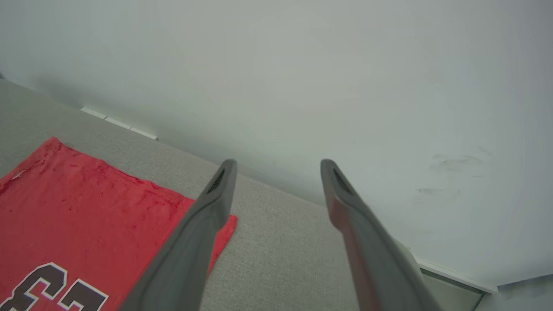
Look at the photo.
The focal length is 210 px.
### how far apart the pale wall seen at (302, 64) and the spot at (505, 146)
404 millimetres

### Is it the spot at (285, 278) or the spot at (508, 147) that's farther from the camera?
the spot at (508, 147)

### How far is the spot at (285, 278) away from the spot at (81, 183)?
329 millimetres

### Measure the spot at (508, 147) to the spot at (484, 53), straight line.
200 millimetres

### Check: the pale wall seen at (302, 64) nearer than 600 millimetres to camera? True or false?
true

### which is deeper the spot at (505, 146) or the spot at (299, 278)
the spot at (505, 146)

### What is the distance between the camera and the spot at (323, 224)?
378 millimetres

